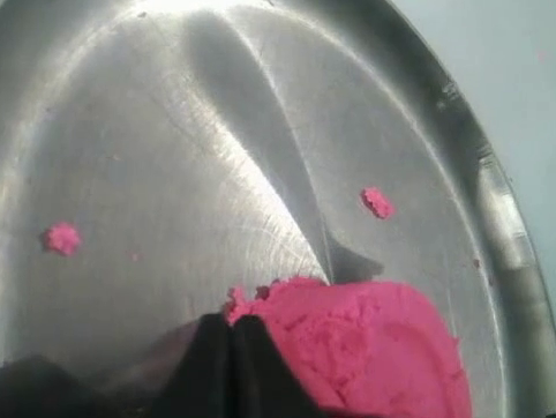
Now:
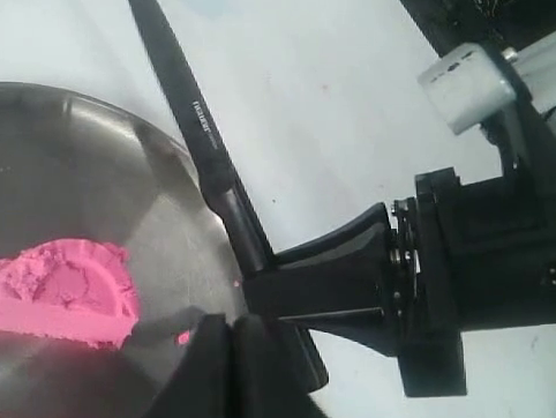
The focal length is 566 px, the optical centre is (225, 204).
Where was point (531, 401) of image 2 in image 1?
out of view
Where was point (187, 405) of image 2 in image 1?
on the gripper
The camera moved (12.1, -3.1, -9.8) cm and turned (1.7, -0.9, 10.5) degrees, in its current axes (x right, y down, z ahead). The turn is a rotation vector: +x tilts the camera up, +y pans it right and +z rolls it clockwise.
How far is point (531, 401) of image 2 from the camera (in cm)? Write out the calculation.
Match in image 1: out of view, so can't triangulate
Estimated depth ≈ 48.6 cm
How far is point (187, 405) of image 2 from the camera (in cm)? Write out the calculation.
Match in image 1: it moves with the camera, so can't triangulate
Estimated depth ≈ 8.1 cm
